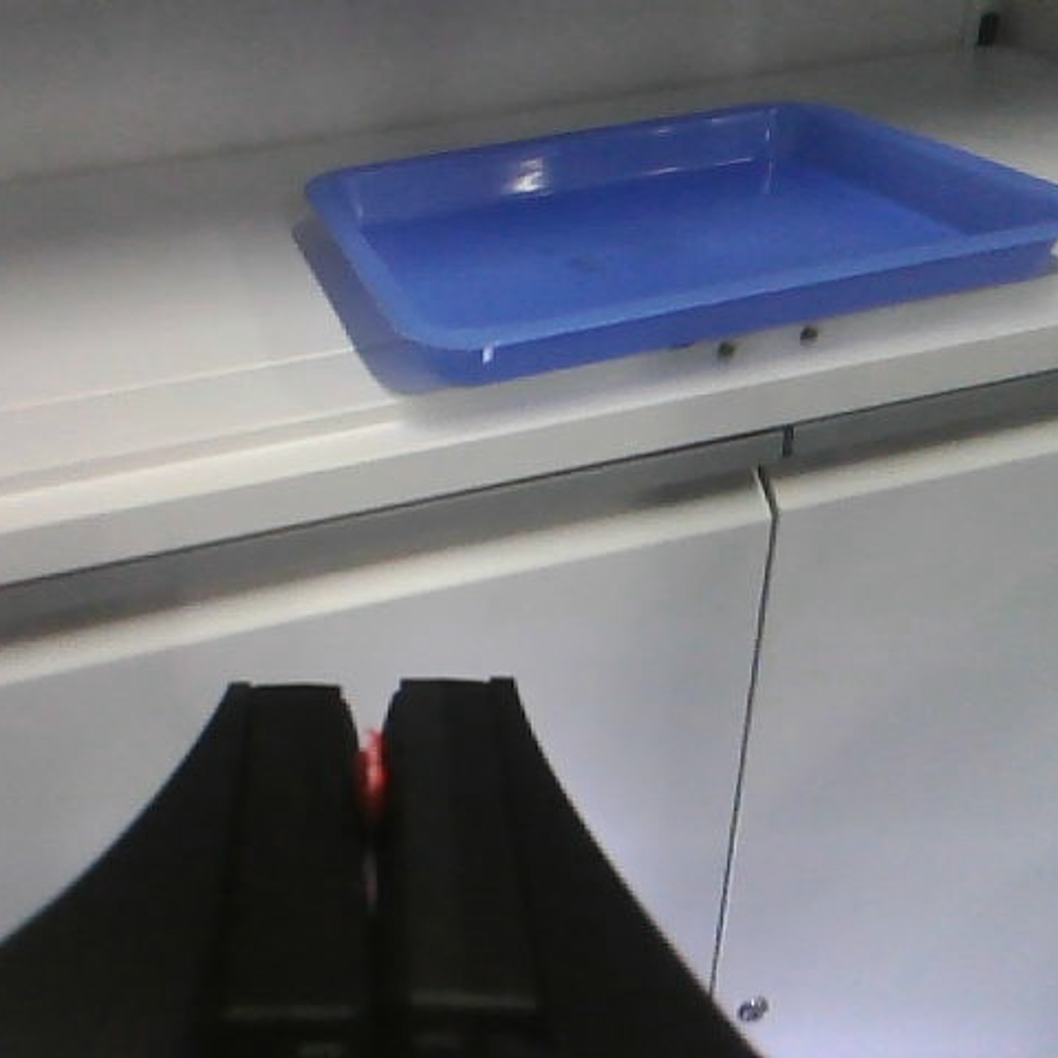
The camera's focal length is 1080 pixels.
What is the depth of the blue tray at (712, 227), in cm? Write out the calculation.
Actual size ≈ 33.4 cm
Edge pixels: (361, 284), (1032, 177)
Size in pixels = √((1032 - 361)² + (284 - 177)²) = 679 px
Depth = focal length × actual size / size in pixels = 1080 × 33.4 / 679 = 53.1 cm
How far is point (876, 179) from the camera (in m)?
0.607
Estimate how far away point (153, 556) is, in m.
0.429
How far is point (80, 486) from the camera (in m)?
0.430
